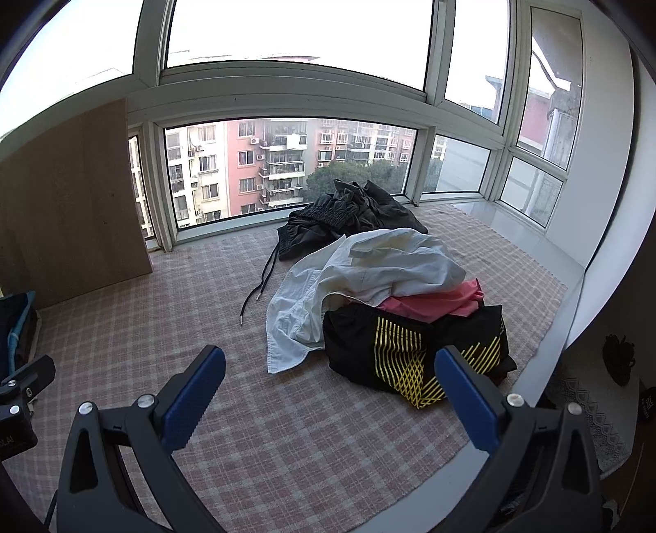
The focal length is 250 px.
(1) How far away does the white shirt seen at <369, 271> sit from the point where this was shot?
Solution: 0.396 m.
(2) Give the depth of the black drawstring garment seen at <349, 217> relative to the camera.
Solution: 0.628 m.
(3) How far is the pale sill seen at <529, 234> from me, looking through this camera?
Solution: 0.963 m.
(4) Of the point at <309, 129> and the pink garment seen at <435, 304>, which one is farther from the camera?
Solution: The point at <309, 129>.
